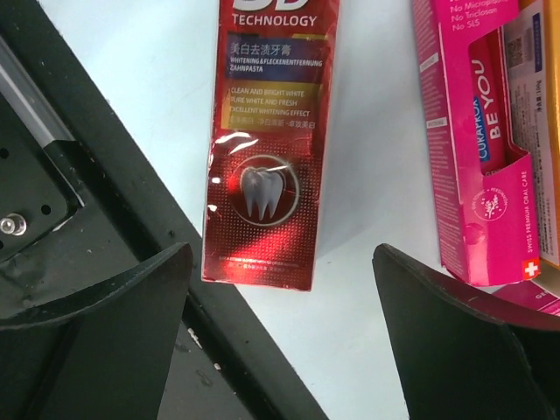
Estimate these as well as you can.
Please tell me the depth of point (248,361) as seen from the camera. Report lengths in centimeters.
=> 23.2
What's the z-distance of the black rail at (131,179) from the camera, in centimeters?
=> 22.0
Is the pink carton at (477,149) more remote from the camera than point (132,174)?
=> no
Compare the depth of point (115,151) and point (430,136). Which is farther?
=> point (115,151)
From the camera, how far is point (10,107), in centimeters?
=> 20.2
